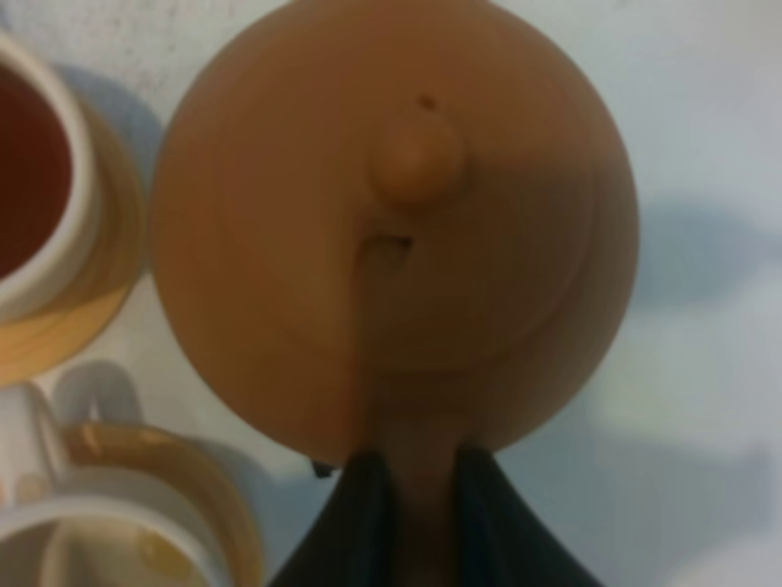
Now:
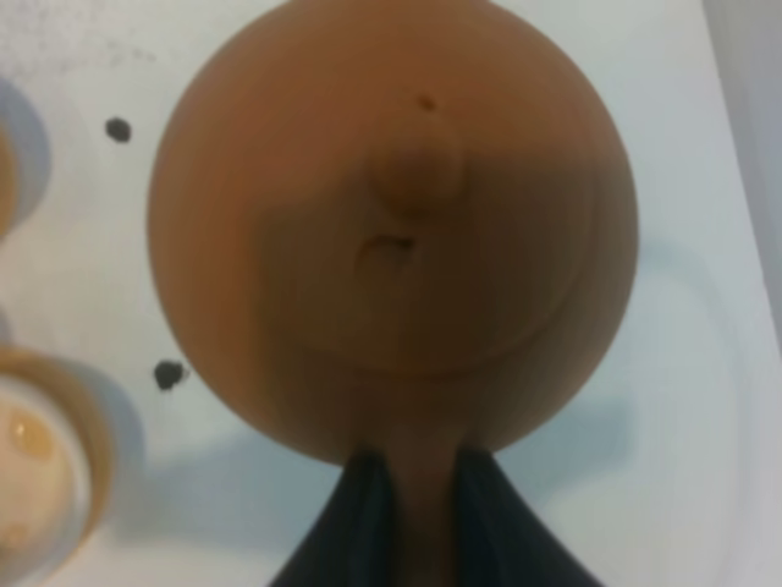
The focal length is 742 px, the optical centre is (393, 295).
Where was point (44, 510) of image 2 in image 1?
out of view
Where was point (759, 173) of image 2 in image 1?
out of view
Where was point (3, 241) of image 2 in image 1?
[133, 303]
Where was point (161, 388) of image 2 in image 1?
[317, 479]
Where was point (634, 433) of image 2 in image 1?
out of view
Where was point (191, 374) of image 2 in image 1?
hidden
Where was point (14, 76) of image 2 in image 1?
[146, 100]
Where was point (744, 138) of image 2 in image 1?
out of view
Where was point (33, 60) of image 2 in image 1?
[168, 80]
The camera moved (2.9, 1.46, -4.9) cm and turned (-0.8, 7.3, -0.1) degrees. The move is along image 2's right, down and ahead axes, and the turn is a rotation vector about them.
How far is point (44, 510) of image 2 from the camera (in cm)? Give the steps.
In image 1: out of view, so can't triangulate
Depth by eye ≈ 20.0 cm
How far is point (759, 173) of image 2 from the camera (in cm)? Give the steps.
In image 1: out of view, so can't triangulate
Depth by eye ≈ 36.0 cm
